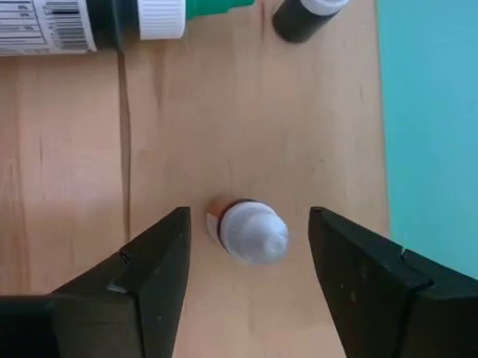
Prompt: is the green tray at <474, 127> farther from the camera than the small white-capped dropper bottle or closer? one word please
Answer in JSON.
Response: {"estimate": "farther"}

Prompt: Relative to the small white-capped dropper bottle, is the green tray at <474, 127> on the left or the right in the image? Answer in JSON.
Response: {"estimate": "right"}

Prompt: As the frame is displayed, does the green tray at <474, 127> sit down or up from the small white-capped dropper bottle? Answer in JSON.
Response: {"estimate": "up"}

